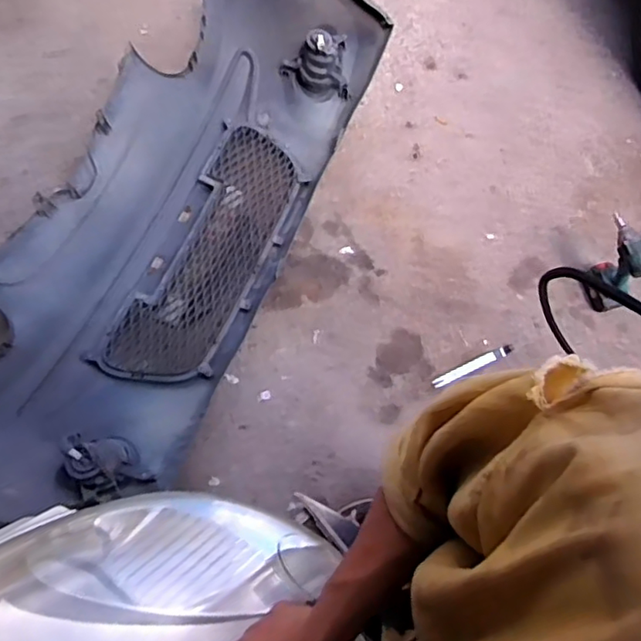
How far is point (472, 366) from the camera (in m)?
1.599
